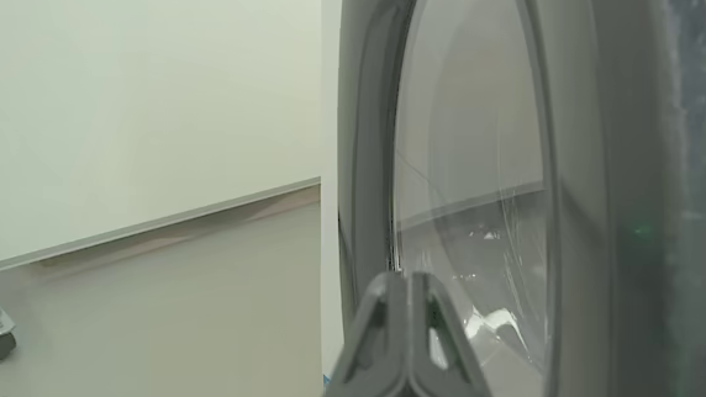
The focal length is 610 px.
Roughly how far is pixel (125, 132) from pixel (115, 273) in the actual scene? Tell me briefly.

About 14.2 in.

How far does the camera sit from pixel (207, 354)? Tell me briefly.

I'd estimate 40.9 in.

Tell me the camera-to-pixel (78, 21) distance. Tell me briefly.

Roughly 41.8 in.

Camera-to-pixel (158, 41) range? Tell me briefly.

Looks like 44.3 in.

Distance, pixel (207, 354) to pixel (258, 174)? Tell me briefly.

Roughly 15.7 in.

